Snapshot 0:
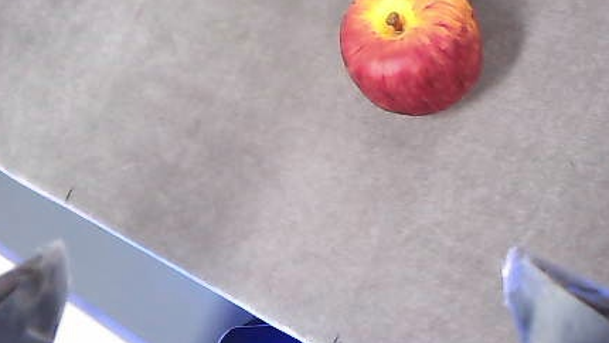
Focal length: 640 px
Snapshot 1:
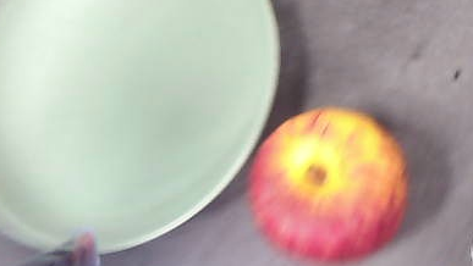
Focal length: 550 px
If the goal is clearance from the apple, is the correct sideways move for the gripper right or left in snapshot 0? left
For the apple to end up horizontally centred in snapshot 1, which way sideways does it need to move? left
